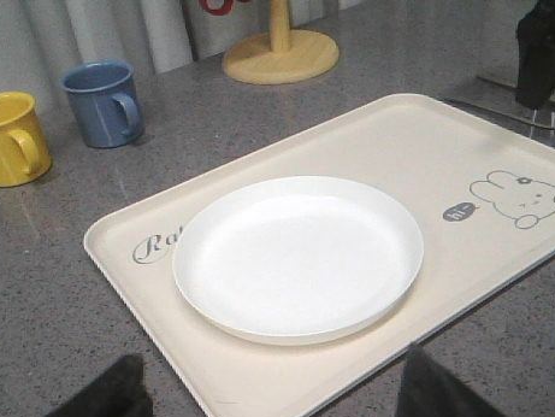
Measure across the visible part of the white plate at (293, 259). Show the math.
Actual span ≈ 18.0 cm
Edges: (173, 260), (420, 260)
Apparent span = 420 − 173 = 247 px
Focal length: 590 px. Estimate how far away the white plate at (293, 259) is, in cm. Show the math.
Depth = focal length × actual span / apparent span = 590 × 18.0 / 247 = 43.0 cm
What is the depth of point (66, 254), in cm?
49.2
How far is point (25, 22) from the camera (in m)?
0.673
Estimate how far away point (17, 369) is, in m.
0.399
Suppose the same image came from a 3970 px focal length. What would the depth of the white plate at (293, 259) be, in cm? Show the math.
Depth = focal length × actual span / apparent span = 3970 × 18.0 / 247 = 289.3 cm
